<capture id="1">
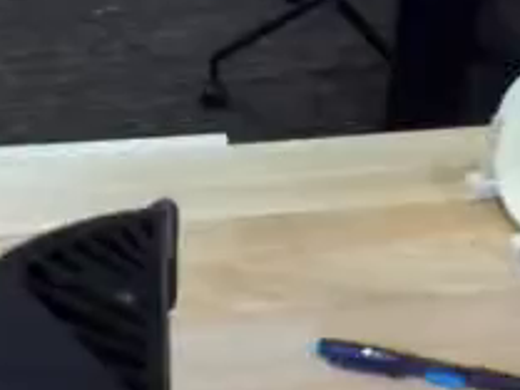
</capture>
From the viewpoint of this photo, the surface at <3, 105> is 2.1 meters away.
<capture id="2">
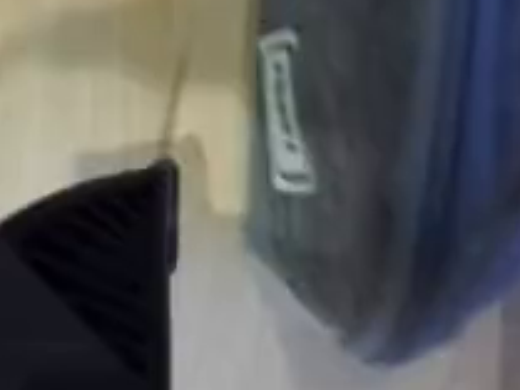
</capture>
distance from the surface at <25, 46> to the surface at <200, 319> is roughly 0.1 meters
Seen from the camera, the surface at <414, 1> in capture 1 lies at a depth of 1.7 meters.
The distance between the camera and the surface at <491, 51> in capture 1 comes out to 2.2 meters.
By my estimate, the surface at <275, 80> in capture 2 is 0.2 meters from the camera.
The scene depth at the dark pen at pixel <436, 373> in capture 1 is 0.5 meters.
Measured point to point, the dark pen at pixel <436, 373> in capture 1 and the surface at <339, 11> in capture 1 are 1.9 meters apart.
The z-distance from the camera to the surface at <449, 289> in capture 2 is 0.2 meters.
